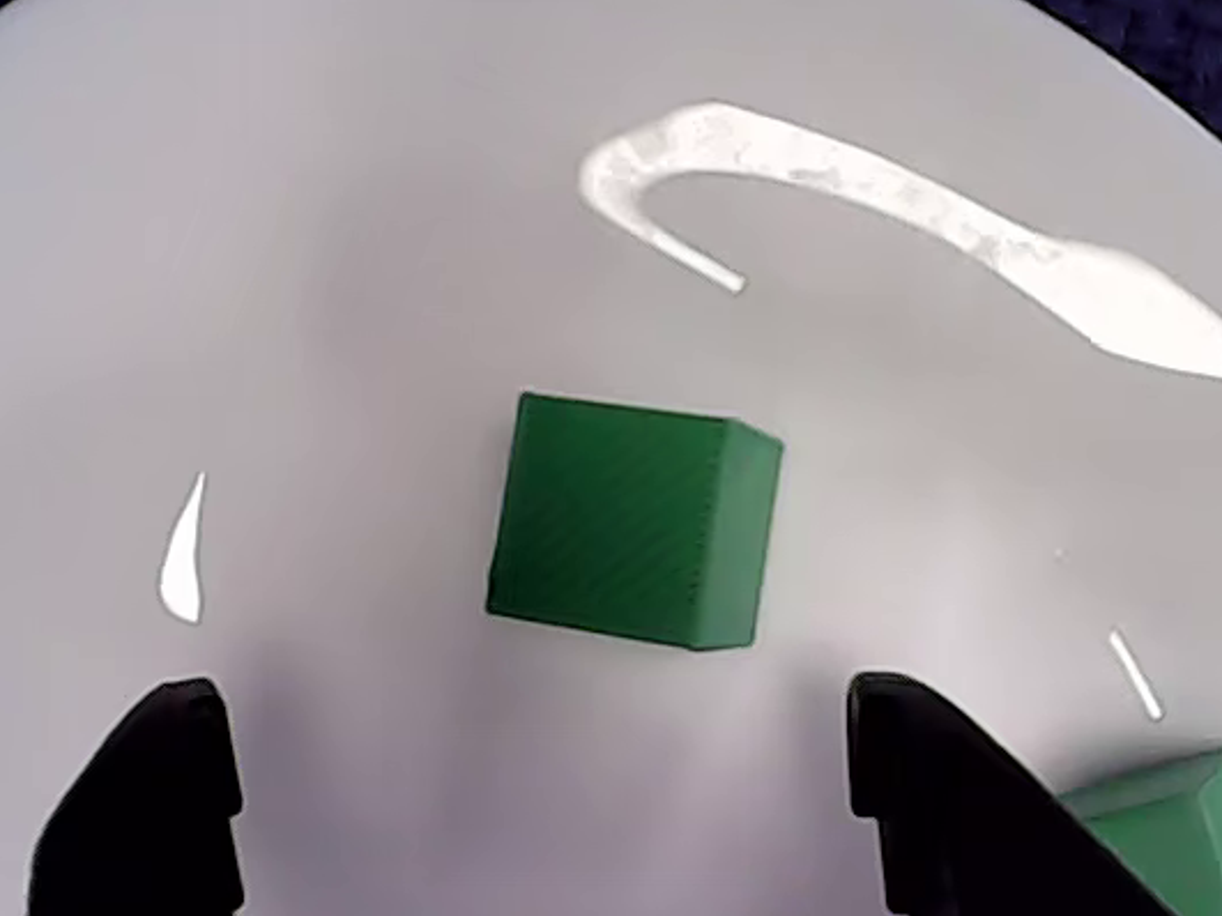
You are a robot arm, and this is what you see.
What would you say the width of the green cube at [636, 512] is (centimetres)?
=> 2.6
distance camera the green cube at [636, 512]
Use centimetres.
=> 11.7
